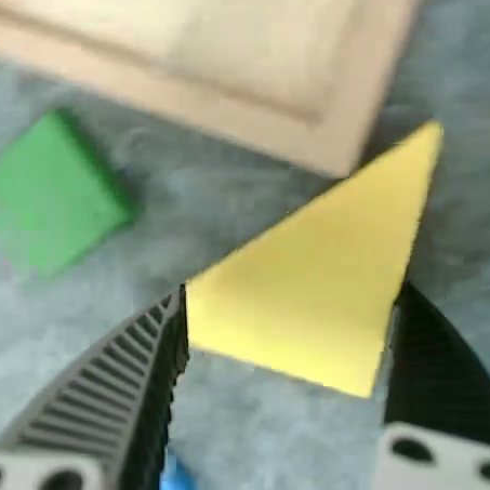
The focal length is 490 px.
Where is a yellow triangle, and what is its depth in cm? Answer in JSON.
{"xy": [322, 274], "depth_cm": 13.2}
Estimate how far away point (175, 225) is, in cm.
15.8
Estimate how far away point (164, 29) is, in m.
0.134
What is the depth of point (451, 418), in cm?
8.2
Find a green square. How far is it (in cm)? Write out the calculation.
Pixel: (53, 193)
Endpoints: (9, 145), (90, 249)
Size in pixels = √((90 - 9)² + (249 - 145)²) = 132 px
Real size ≈ 4.2 cm
Depth = focal length × real size / size in pixels = 490 × 4.2 / 132 = 15.6 cm
